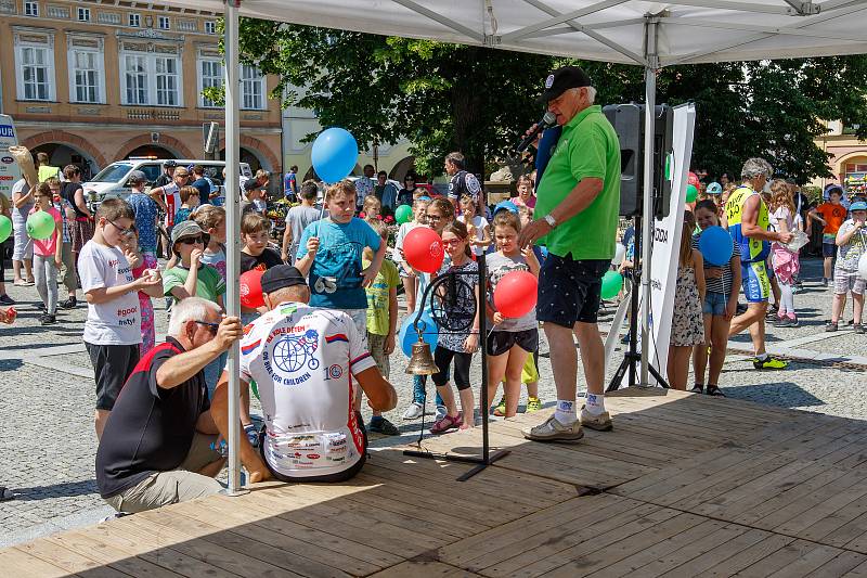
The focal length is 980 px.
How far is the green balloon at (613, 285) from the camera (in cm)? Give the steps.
Endpoints: (610, 270), (610, 299)
Physical size ≈ 30.3 cm
Apparent size = 299 - 270 = 29 px
Distance = focal length · physical size / apparent size = 980 · 30.3 / 29 = 1023.9 cm
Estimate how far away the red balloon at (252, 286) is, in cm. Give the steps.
Endpoints: (251, 270), (252, 309)
Physical size ≈ 25.9 cm
Apparent size = √((252 - 251)² + (309 - 270)²) = 39 px
Distance = focal length · physical size / apparent size = 980 · 25.9 / 39 = 650.8 cm
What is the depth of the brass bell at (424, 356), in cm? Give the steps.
Endpoints: (421, 337), (421, 375)
Physical size ≈ 19.7 cm
Apparent size = 375 - 337 = 38 px
Distance = focal length · physical size / apparent size = 980 · 19.7 / 38 = 508.1 cm
